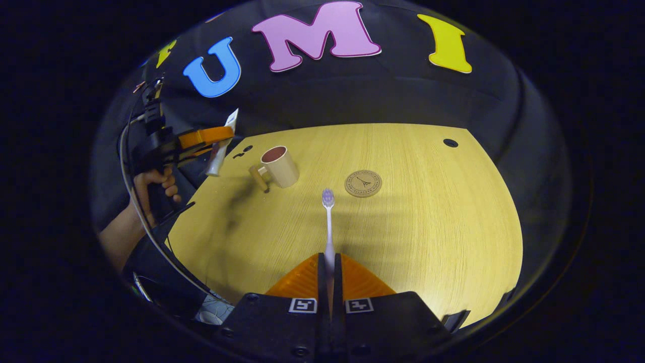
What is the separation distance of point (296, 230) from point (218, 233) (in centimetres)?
25.4

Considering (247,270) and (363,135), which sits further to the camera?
(363,135)

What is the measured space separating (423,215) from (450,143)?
0.34 m

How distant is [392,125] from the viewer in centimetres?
55.9

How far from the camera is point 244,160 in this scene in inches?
24.70

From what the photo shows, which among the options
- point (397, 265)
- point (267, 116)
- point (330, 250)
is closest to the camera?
point (330, 250)

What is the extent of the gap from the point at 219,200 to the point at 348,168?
0.45 meters

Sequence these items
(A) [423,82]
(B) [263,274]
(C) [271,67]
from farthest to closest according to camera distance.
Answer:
1. (C) [271,67]
2. (A) [423,82]
3. (B) [263,274]

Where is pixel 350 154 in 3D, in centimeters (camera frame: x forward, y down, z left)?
(49.3, -11.3, -8.5)

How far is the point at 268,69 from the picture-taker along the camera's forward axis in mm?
406

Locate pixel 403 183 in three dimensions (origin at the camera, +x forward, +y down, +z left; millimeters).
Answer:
(364, -8, -197)

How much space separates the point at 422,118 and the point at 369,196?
424mm

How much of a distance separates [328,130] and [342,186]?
13.24 inches

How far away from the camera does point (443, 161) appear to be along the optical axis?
14.66 inches

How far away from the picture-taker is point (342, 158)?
48.5 centimetres

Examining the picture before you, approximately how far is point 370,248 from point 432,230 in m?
0.13

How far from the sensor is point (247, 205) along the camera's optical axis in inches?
17.33

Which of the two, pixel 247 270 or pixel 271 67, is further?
pixel 271 67

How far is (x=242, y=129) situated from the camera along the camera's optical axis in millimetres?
723

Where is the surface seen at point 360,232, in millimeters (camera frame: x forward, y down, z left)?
(308, 107, -74)

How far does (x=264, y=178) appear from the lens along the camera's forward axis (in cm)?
50.3

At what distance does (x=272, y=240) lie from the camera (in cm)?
34.2

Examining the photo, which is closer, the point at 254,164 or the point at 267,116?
the point at 254,164
